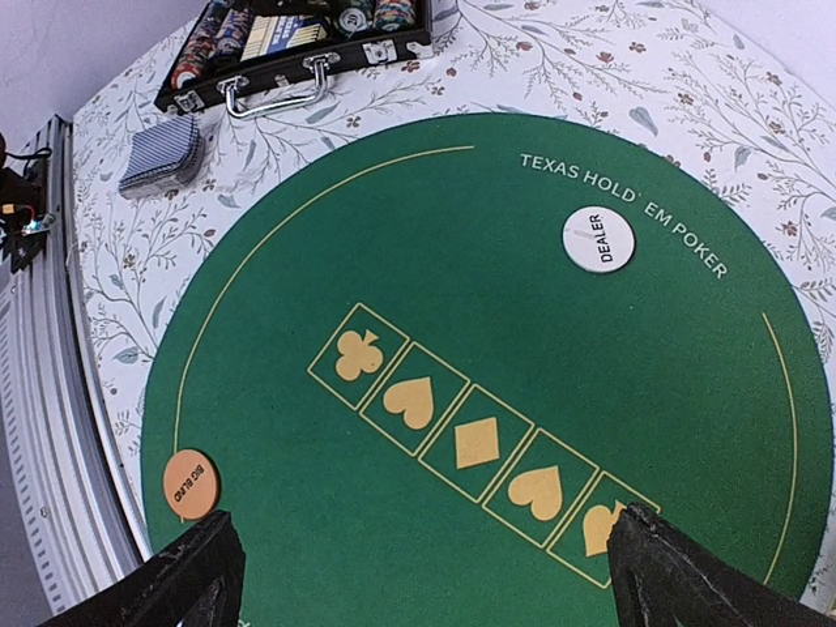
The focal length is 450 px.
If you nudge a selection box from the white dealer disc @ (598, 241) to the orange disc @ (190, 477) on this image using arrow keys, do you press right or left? left
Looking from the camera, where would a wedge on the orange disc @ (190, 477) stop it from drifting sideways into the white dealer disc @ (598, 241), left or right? right
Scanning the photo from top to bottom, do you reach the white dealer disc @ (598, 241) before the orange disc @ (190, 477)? yes
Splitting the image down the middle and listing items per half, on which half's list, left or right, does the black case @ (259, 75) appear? left
